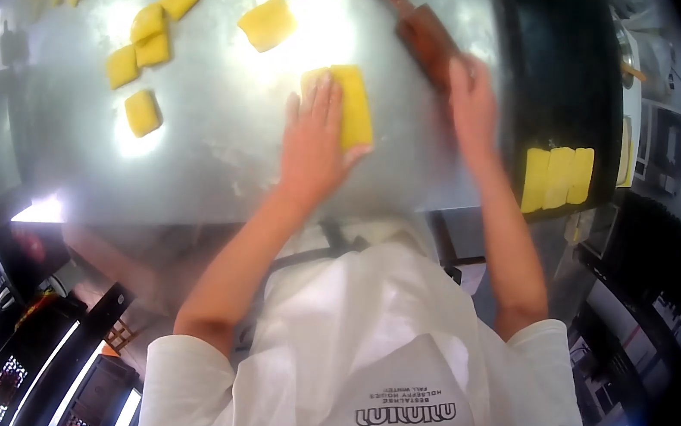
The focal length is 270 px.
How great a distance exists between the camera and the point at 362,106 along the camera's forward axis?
0.361 metres

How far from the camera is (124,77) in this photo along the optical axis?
0.295m

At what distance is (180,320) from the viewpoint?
0.971 feet

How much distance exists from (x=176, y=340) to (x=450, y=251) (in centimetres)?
80.1

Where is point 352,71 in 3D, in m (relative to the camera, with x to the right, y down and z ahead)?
(0.020, -0.202, 0.342)

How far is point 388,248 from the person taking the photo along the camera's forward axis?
323 millimetres

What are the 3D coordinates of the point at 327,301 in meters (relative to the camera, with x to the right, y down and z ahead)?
(-0.012, 0.093, 0.266)

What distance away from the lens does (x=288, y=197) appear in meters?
0.347

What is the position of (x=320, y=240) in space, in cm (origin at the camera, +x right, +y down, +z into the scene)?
(-3.0, 4.3, 40.7)

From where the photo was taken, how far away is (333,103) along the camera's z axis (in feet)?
1.133

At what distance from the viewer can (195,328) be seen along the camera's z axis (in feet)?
0.981

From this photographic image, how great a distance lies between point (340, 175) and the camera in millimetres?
368

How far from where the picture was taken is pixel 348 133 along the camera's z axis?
0.359 meters
